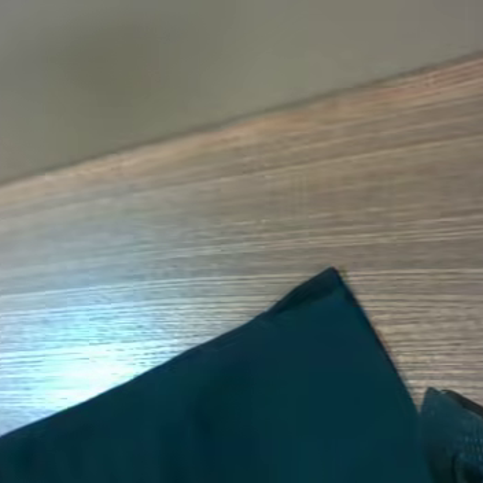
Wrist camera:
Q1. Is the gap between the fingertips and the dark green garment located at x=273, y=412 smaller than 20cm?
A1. Yes.

